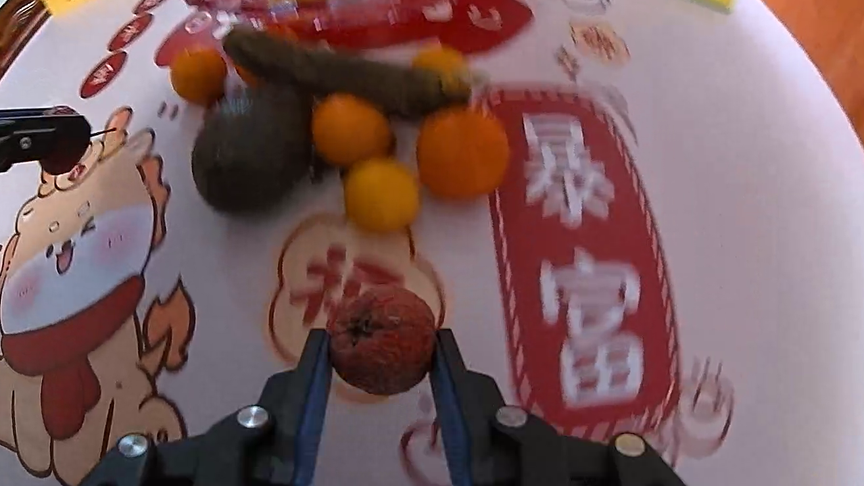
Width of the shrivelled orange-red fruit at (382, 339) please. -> 1.2 in
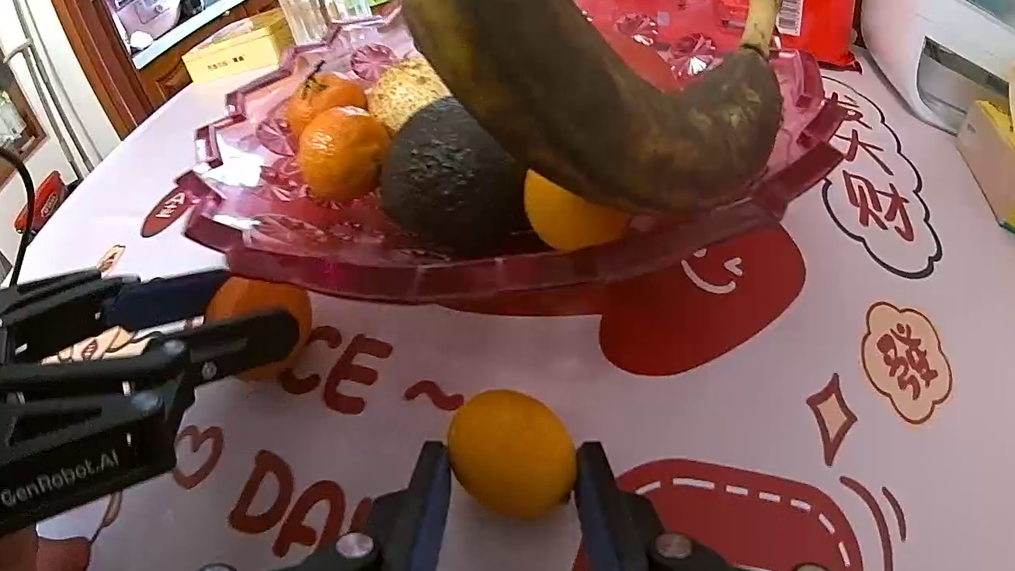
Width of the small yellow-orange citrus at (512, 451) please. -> 1.2 in
